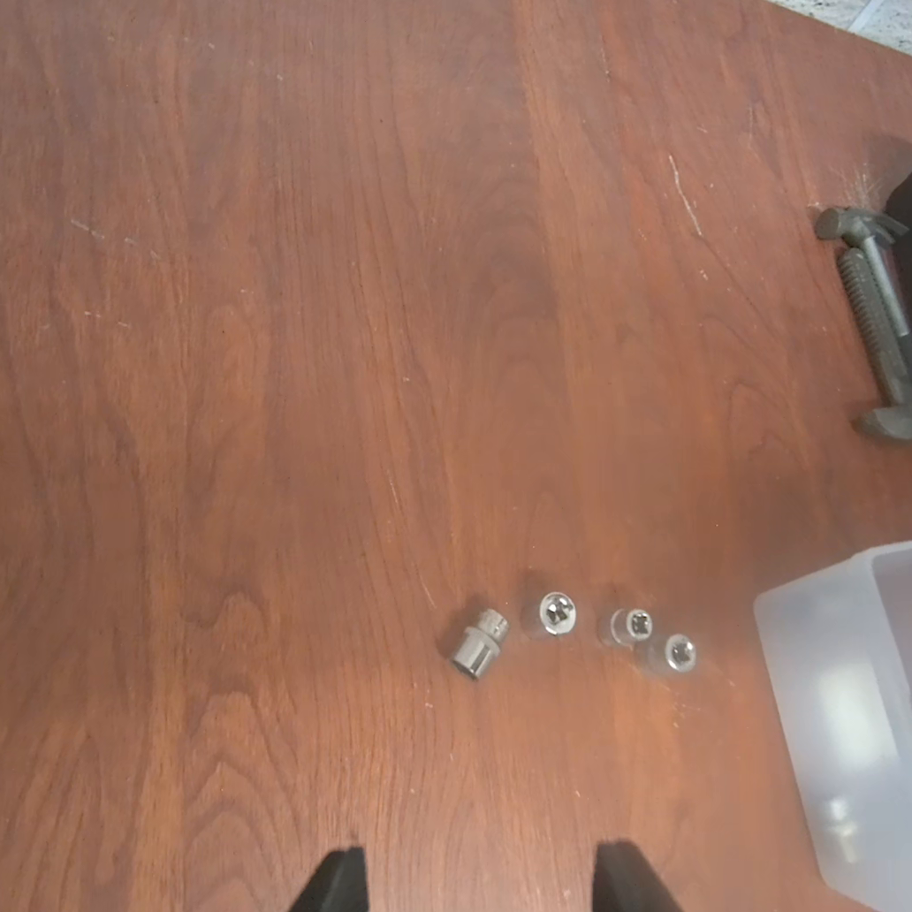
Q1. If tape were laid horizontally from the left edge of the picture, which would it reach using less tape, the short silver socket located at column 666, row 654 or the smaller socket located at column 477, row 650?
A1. The smaller socket.

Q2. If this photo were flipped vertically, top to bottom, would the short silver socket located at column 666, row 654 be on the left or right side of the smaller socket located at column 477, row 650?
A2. Right.

